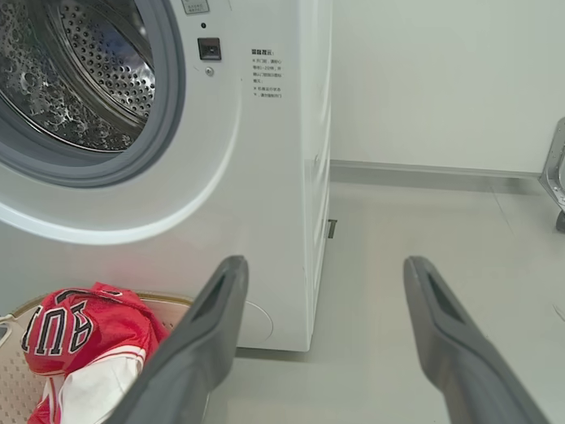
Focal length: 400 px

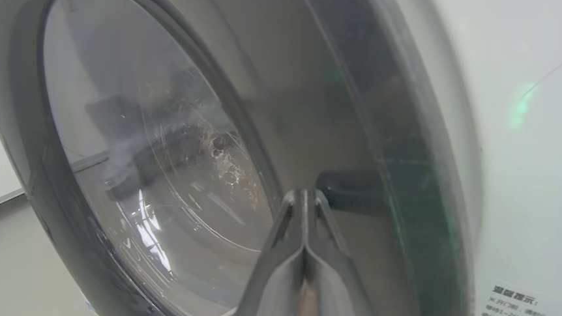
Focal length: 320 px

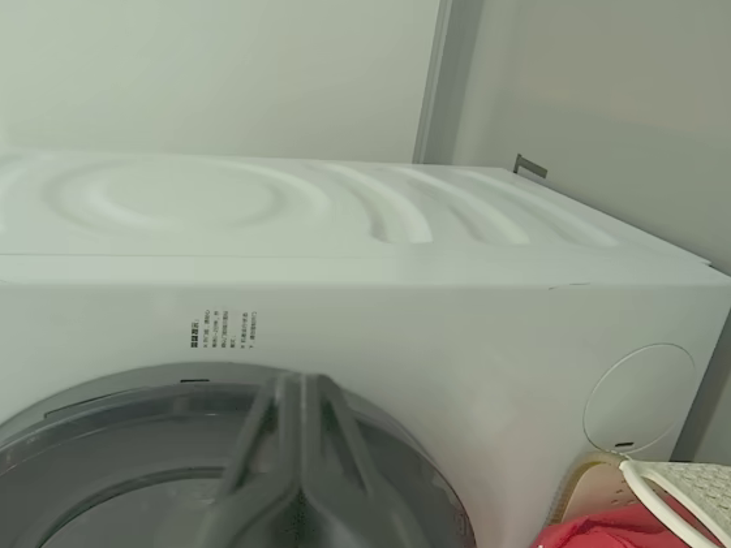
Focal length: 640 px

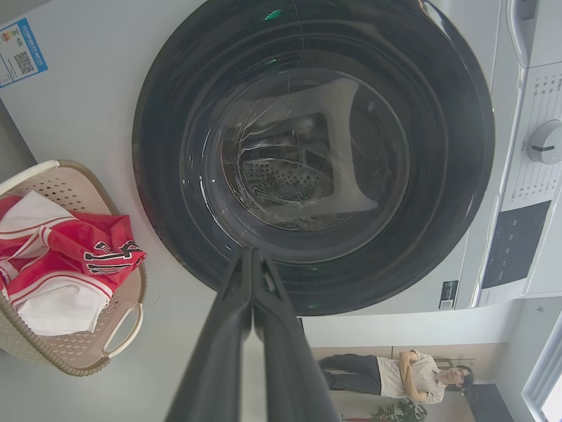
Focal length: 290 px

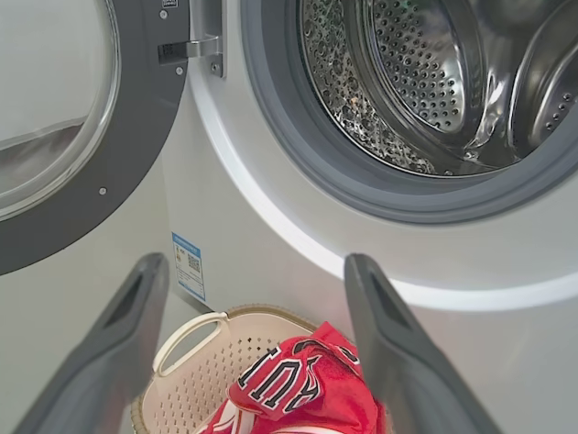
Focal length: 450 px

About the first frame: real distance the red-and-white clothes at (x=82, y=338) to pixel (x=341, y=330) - 39.3 centimeters
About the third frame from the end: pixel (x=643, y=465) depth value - 40.6 centimeters
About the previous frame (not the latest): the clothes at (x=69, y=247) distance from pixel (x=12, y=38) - 25.2 centimeters
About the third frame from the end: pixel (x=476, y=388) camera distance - 41.1 centimeters
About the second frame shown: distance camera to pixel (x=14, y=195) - 97.7 centimeters
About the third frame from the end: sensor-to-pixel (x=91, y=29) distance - 82.7 centimeters
